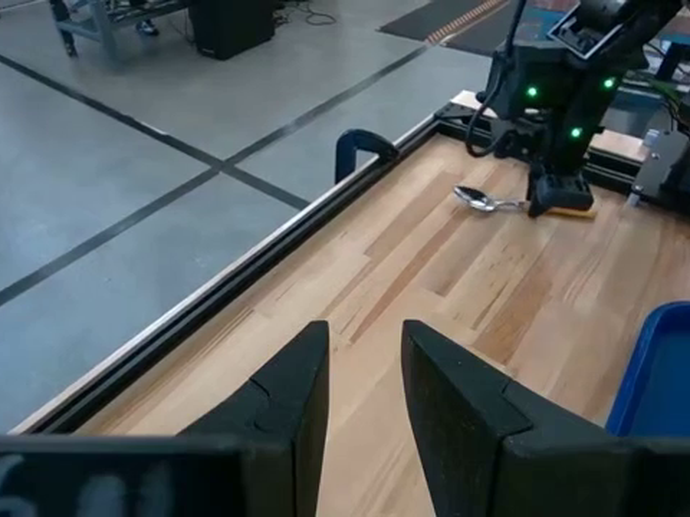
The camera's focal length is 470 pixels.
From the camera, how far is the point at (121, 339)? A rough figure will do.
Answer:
Around 1553 mm
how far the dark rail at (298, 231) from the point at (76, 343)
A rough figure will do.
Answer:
Around 1321 mm
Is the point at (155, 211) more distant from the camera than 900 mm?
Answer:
Yes
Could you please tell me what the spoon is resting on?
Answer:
the wooden tabletop
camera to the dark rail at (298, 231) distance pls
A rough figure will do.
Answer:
Around 591 mm
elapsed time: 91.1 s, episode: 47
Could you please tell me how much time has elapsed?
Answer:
91.1 s
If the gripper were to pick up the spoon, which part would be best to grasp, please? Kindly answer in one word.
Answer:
handle
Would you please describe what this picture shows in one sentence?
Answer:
A gripper's dark jaws are in front of a wooden work table, where a black robot arm with green lights is over a spoon and part of a blue container is visible at the right.
